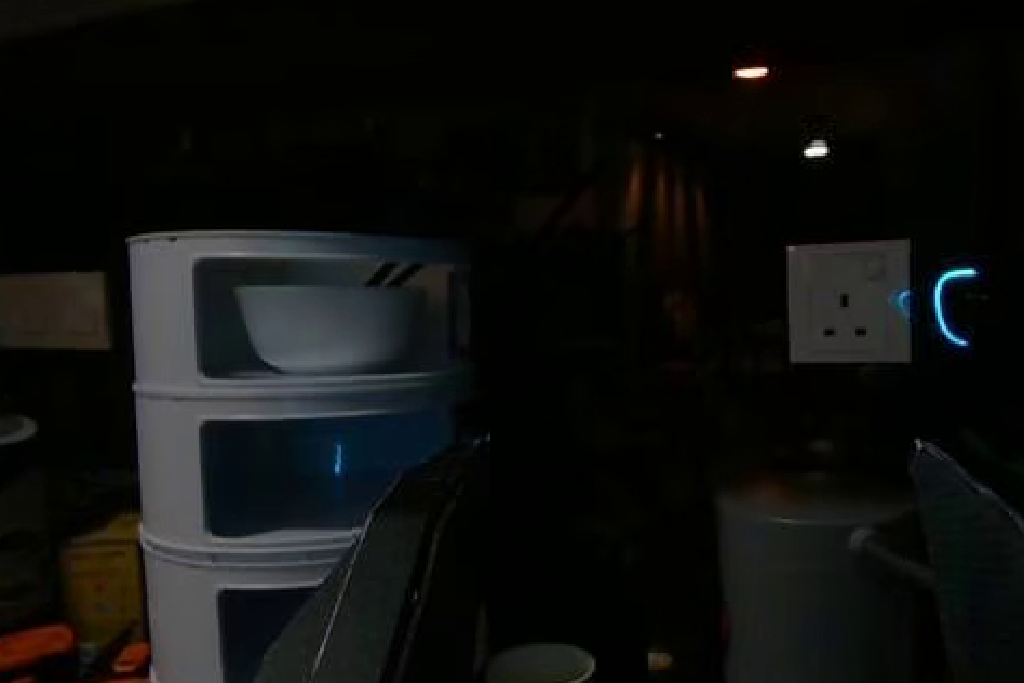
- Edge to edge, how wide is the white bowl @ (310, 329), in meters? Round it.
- 0.06 m.
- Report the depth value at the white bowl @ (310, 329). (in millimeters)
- 554 mm.
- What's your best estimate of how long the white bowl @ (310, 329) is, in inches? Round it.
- 4 in.
